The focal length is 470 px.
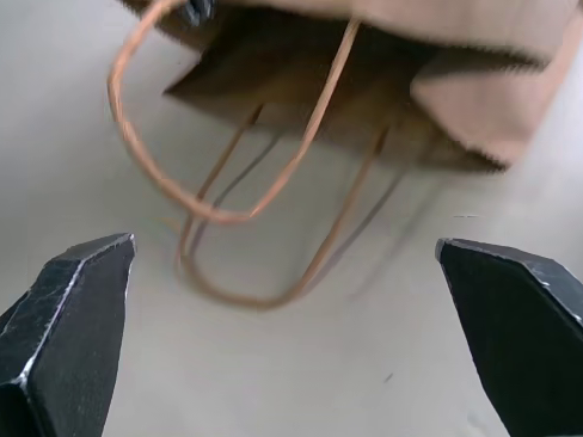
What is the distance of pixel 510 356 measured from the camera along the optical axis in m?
0.082

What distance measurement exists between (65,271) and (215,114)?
8.20 inches

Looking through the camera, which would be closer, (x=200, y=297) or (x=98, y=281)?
(x=98, y=281)

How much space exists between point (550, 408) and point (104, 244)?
0.078 metres

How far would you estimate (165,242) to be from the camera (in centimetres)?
23.1

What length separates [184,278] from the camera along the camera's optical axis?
219mm

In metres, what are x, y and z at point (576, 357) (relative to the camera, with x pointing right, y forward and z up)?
(0.039, 0.067, -0.019)

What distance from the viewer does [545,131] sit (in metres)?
0.222

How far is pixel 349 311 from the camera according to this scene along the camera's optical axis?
0.641ft

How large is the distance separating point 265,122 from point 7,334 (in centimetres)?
21.0

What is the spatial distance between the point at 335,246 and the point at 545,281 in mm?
140

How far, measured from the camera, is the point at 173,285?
0.715 ft

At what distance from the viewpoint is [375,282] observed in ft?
0.658

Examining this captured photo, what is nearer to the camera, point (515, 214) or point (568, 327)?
point (568, 327)

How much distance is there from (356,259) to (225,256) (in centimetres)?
6.1

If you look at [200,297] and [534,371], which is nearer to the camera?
[534,371]

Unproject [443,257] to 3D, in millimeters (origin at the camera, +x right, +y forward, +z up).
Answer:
(33, 105, -8)

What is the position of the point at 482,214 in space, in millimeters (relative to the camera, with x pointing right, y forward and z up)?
(82, 210, 2)

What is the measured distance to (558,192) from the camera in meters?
0.208

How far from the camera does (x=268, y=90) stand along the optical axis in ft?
0.872

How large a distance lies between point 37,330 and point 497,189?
7.88 inches
